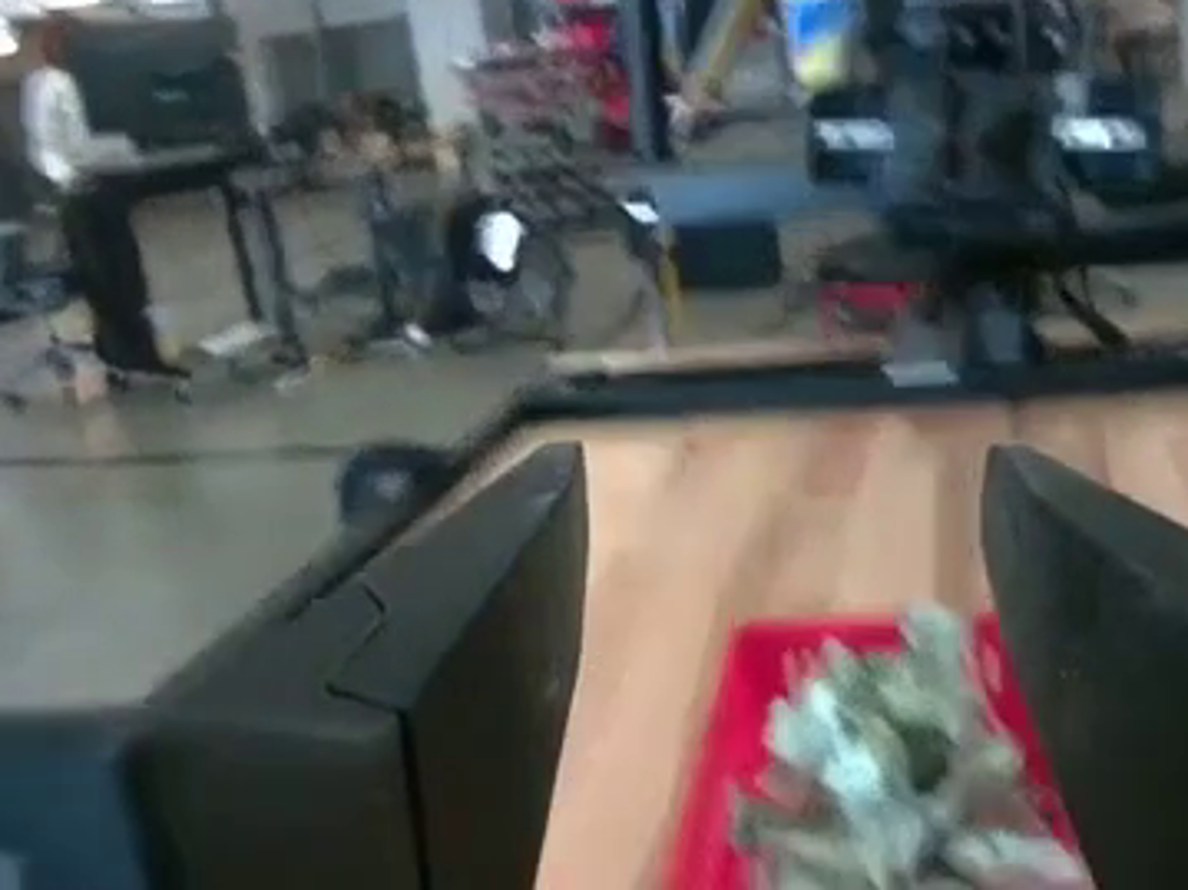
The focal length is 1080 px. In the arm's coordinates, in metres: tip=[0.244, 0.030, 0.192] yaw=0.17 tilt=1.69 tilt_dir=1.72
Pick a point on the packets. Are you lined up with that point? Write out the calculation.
Packets: pixel (898, 742)
Going straight down, the gripper lands: below the picture
Gap right in the picture ≈ 0.031 m
Gap up in the picture ≈ 0.168 m
Picture right, in the arm's axes = (cos(yaw), sin(yaw)) = (cos(0.17), sin(0.17)) = (0.986, 0.169)
Picture up, in the arm's axes = (-sin(yaw), cos(yaw)) = (-0.169, 0.986)
Move = gap right × picture right + gap up × picture up = 0.031 × (0.986, 0.169) + 0.168 × (-0.169, 0.986) = (0.002, 0.171) m
Goal = tip + move = (0.244, 0.030) + (0.002, 0.171) = (0.246, 0.201) m
Distance to move = √(0.002² + 0.171²) = 0.171 m
Lined up (within 0.02 m)? 0.171 ≥ 0.02, so no
